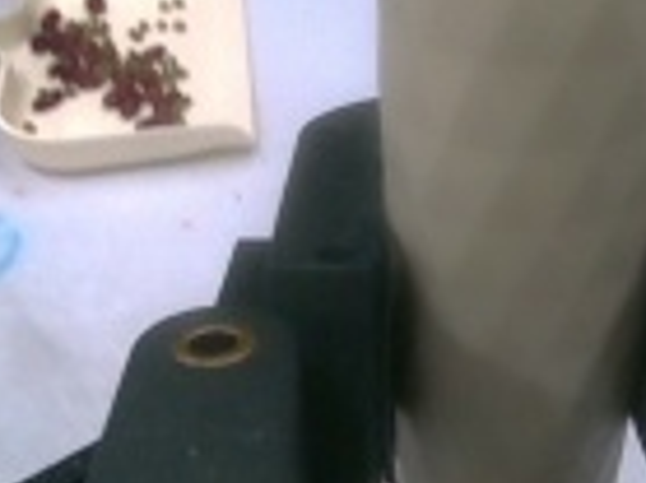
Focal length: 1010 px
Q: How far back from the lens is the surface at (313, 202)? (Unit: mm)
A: 88 mm
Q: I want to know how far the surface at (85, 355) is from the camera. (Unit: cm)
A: 34.5 cm
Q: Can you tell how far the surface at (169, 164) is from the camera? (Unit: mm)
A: 411 mm
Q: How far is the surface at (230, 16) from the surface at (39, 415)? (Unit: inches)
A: 9.2 in
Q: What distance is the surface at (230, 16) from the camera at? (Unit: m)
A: 0.489 m
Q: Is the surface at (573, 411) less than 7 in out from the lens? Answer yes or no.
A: yes
